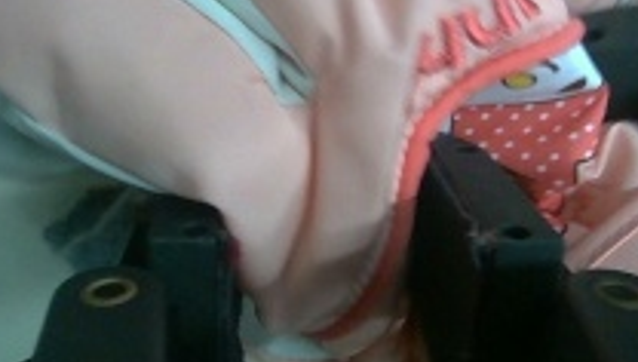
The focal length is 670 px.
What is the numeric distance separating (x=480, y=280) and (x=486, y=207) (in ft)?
0.037

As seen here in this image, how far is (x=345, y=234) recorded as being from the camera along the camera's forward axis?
85 millimetres

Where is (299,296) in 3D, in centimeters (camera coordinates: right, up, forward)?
(-0.3, -1.6, 9.1)

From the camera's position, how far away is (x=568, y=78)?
90 mm

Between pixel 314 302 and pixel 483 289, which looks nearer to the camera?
pixel 483 289

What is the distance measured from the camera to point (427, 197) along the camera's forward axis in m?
0.085

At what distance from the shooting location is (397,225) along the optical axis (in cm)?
8.9

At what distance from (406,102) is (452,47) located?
10 millimetres

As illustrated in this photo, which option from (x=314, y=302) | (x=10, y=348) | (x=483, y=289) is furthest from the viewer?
(x=10, y=348)

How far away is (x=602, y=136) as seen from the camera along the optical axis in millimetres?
99

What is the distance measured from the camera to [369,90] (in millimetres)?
80

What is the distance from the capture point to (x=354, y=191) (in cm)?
8.3

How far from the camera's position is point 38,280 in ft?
0.501

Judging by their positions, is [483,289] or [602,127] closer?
[483,289]

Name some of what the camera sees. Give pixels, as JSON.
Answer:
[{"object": "pink glove", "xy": [259, 29]}]

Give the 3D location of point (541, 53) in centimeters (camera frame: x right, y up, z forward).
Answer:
(2.8, 1.6, 8.7)
